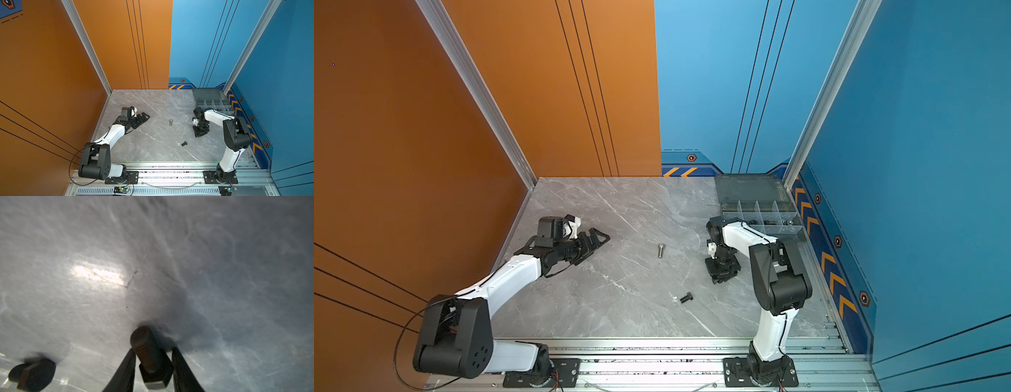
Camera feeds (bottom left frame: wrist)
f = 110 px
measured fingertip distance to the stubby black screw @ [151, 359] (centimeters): 1.9
